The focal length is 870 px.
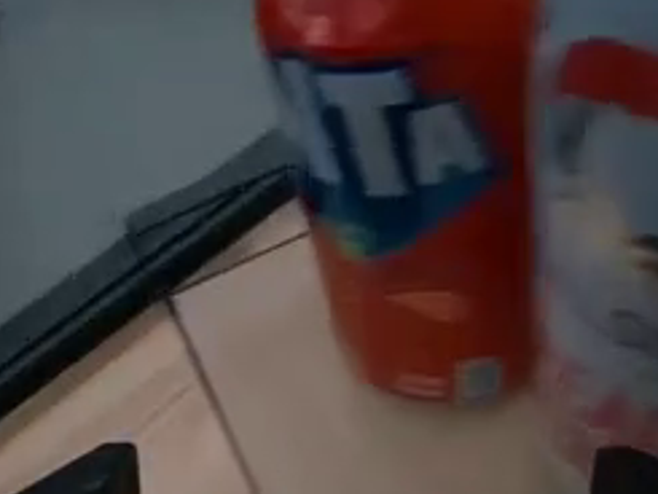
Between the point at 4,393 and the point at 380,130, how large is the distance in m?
0.349

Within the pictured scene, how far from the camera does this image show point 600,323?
117 mm

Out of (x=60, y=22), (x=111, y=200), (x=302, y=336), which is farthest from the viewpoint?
(x=60, y=22)

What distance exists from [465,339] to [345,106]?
6.7 centimetres

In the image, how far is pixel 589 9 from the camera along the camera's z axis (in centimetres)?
9.1

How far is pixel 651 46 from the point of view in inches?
3.42

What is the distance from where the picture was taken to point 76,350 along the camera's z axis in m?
0.463

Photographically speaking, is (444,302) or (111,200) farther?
(111,200)

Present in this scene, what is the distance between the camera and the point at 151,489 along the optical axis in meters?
0.393

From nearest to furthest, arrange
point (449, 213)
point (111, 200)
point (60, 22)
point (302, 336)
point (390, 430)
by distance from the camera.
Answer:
point (449, 213), point (390, 430), point (302, 336), point (111, 200), point (60, 22)

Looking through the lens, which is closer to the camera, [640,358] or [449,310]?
[640,358]

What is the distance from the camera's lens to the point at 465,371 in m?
0.208

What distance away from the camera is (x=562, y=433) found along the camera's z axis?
0.482 feet

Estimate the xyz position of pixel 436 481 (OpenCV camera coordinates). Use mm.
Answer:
(26, 58, 211)

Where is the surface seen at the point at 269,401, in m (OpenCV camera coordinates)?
(-0.017, 0.043, 0.238)

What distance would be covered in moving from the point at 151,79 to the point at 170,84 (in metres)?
0.070

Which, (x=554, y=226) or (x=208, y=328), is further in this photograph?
(x=208, y=328)

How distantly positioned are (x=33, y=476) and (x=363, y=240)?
29.4 centimetres

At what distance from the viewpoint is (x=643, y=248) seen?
102 millimetres

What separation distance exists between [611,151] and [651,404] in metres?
0.040

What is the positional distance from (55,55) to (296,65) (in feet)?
8.073

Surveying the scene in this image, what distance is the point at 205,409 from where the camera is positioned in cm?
42.1

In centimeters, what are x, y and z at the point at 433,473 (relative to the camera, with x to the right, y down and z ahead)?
(2.6, 5.6, 21.3)
